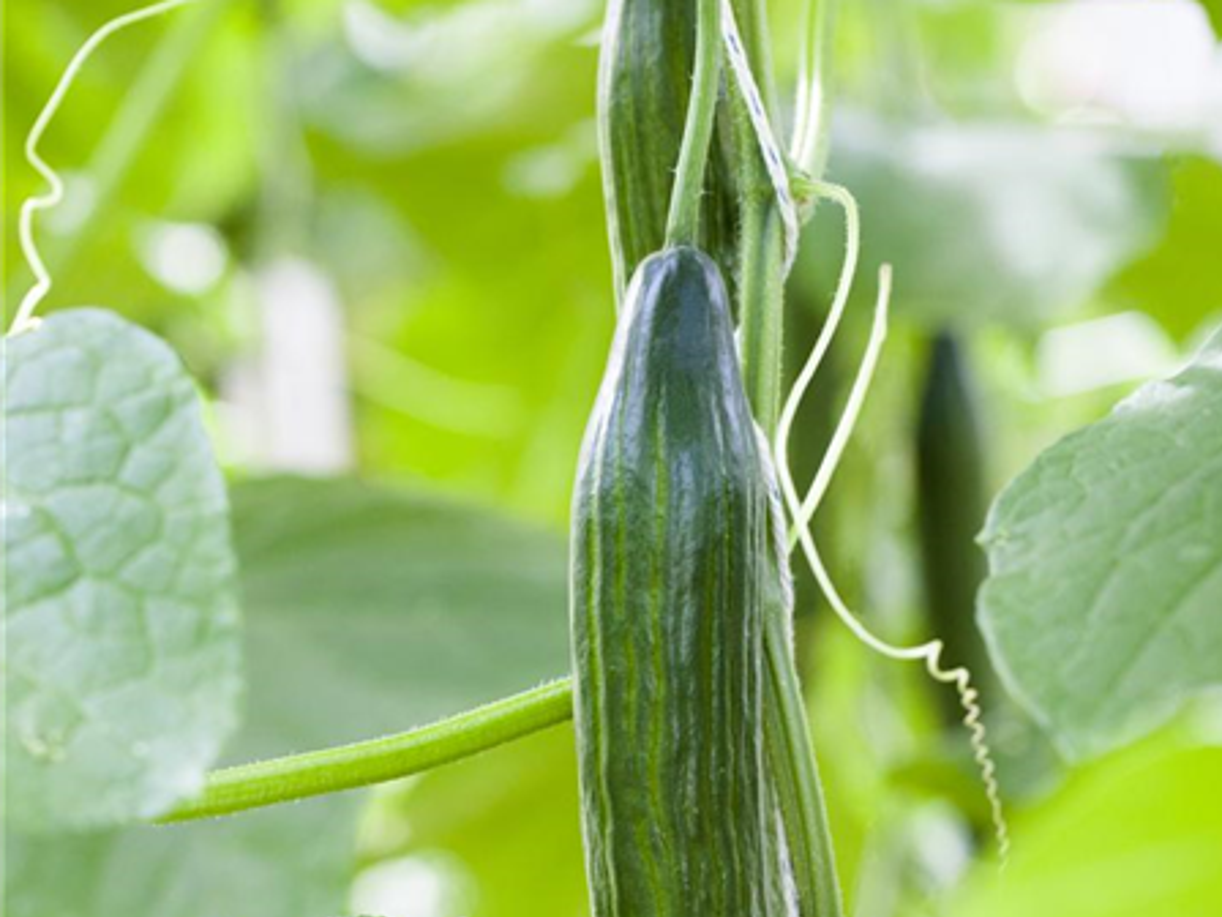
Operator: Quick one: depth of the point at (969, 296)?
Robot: Maybe 1.277 m.
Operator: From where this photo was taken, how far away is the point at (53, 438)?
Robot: Roughly 0.807 m.
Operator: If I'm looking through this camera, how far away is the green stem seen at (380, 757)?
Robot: The camera is 0.853 m from the green stem seen at (380, 757).
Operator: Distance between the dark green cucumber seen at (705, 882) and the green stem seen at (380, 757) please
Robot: Around 0.101 m, point to point.
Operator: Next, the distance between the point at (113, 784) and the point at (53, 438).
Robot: Looks like 0.099 m.
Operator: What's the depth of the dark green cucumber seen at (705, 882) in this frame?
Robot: Depth: 0.797 m.
